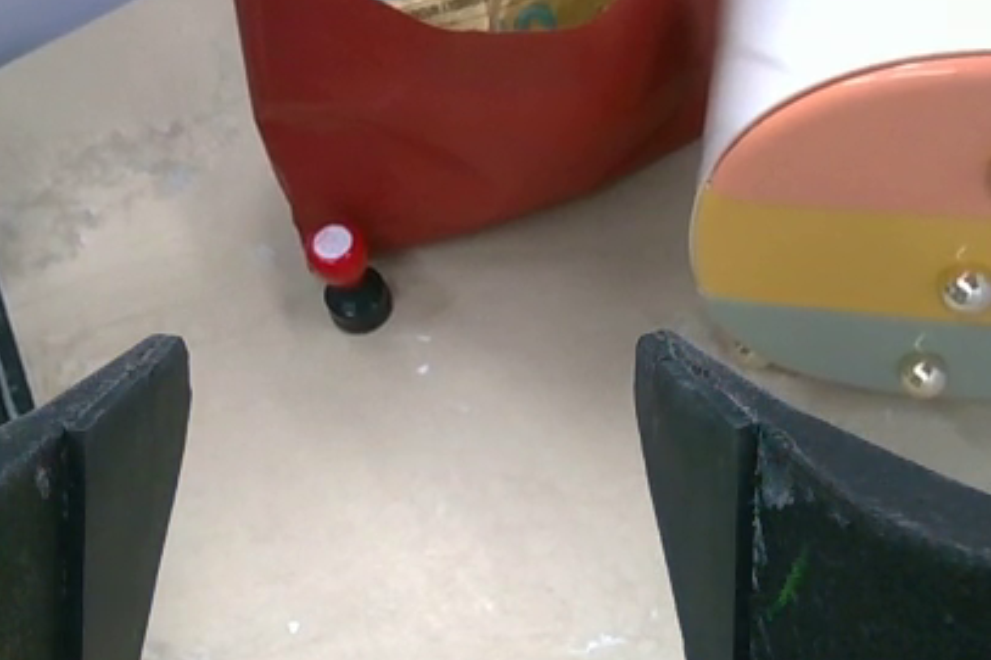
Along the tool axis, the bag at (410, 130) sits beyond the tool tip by 0.27 meters.
